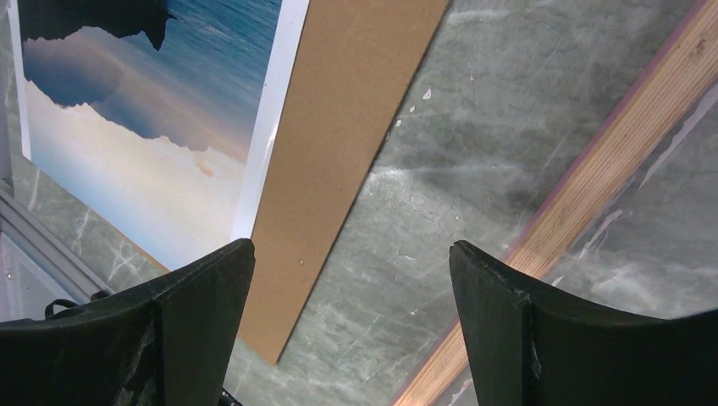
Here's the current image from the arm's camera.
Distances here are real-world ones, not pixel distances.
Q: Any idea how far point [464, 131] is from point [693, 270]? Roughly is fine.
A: In the real scene, point [464, 131] and point [693, 270] are separated by 11 centimetres, point to point.
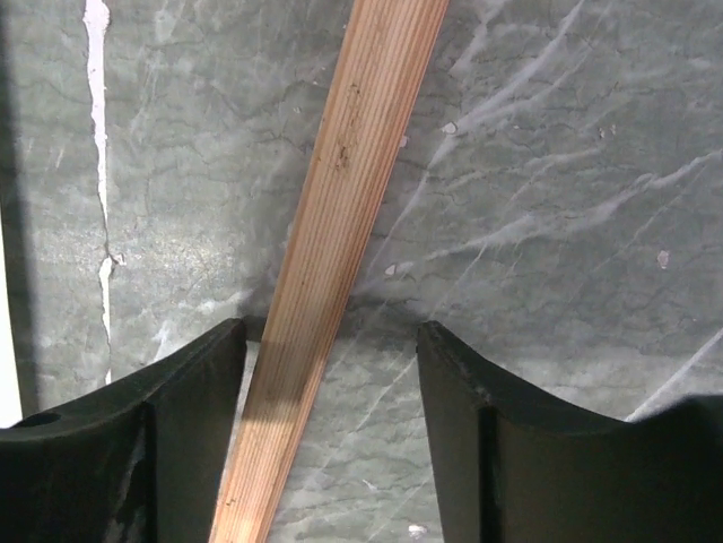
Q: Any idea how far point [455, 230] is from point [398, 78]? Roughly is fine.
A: In the real scene, point [455, 230] and point [398, 78] are separated by 5 centimetres, point to point.
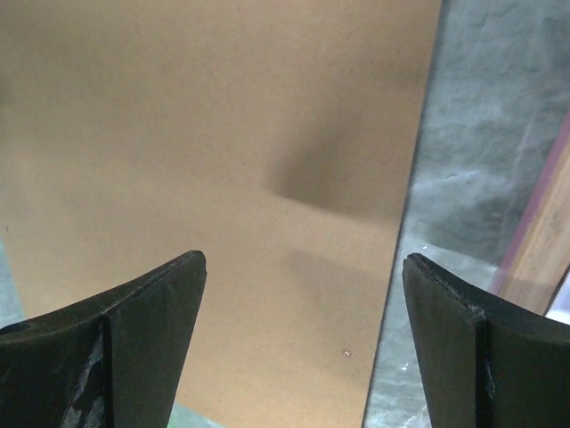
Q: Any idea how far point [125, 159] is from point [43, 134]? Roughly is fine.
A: In the real scene, point [125, 159] and point [43, 134] are separated by 7 centimetres, point to point.
